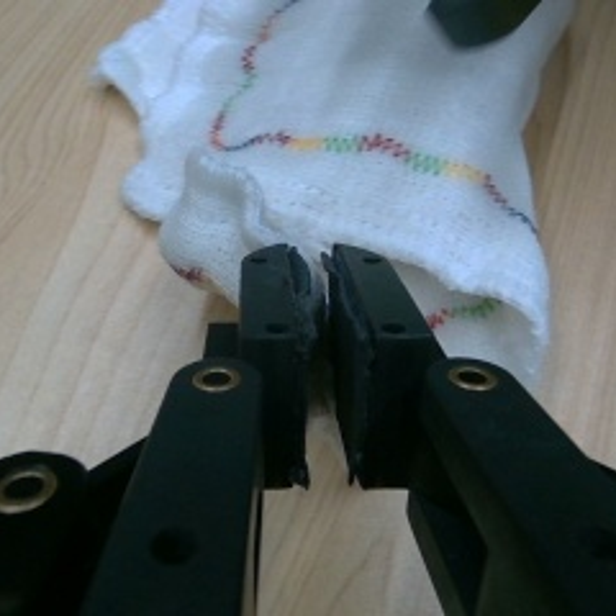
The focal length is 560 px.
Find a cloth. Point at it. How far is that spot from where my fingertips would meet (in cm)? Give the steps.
Where the fingertips would meet: pixel (322, 318), depth ≈ 11.2 cm
Cloth: pixel (329, 127), depth ≈ 13.9 cm
Forward = object depth − fingertip depth = 13.9 − 11.2 = 2.7 cm
Right of the fingertips ≈ 0.4 cm
Down from the fingertips ≈ -4.7 cm
Total distance = √(forward² + right² + down²) = √(2.7² + 0.4² + (-4.7)²) = 5.4 cm
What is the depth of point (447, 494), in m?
0.075
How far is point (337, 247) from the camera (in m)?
0.114
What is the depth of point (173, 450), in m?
0.064
